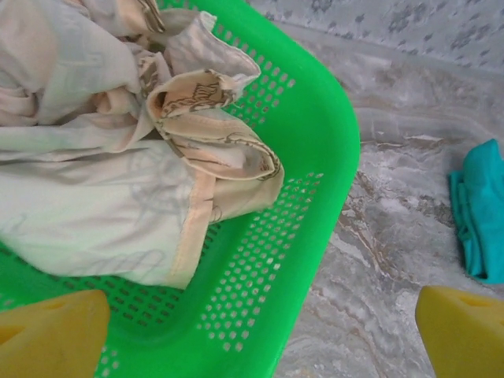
The left-right offset of the teal garment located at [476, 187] with respect to the end effector is 249 mm right.
The left/right displacement of the cloth located at [123, 155] relative to the tool tip is 98 mm left.
The remaining forward travel before the fingers are even with the cloth located at [123, 155] is 140 mm.
The fingertips would come level with the teal garment after a forward move of 252 mm.
